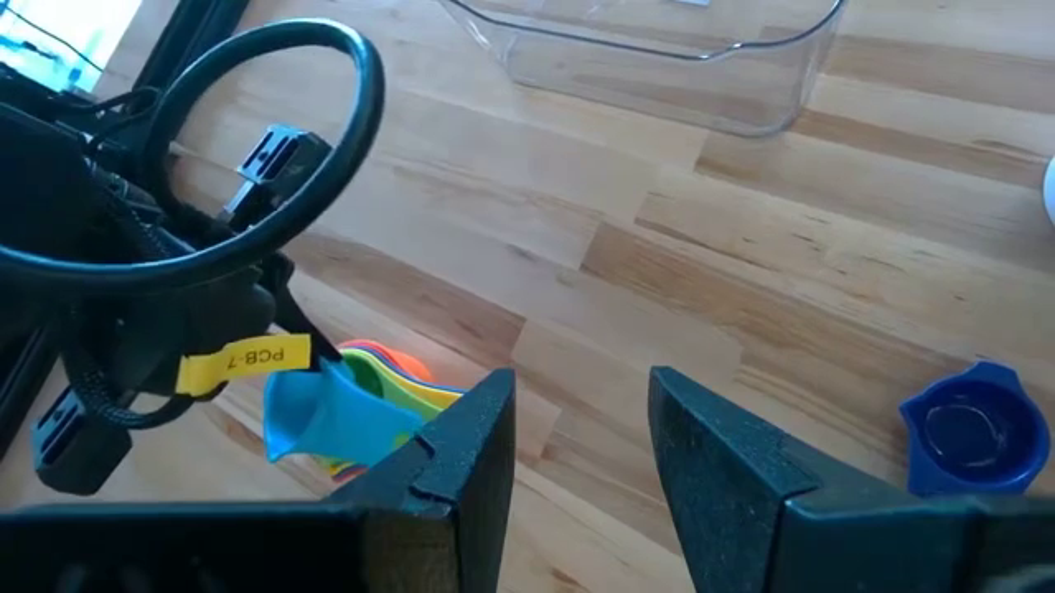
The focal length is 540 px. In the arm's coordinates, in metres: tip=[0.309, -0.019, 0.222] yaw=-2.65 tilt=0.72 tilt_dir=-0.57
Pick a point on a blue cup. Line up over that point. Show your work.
Blue cup: at (979, 442)
Spot straight below the gripper: (707, 421)
Gap right in the picture ≈ 0.131 m
Gap up in the picture ≈ -0.011 m
Picture right, in the arm's axes = (cos(yaw), sin(yaw)) = (cos(-2.65), sin(-2.65)) = (-0.882, -0.472)
Picture up, in the arm's axes = (-sin(yaw), cos(yaw)) = (0.472, -0.882)
Move = gap right · picture right + gap up · picture up = 0.131 · (-0.882, -0.472) + (-0.011) · (0.472, -0.882) = (-0.121, -0.052) m
Goal = tip + move = (0.309, -0.019) + (-0.121, -0.052) = (0.188, -0.071) m
Length of the move = √((-0.121)² + (-0.052)²) = 0.132 m
Lined up to begin with (within 0.02 m)? 0.132 ≥ 0.02, so no
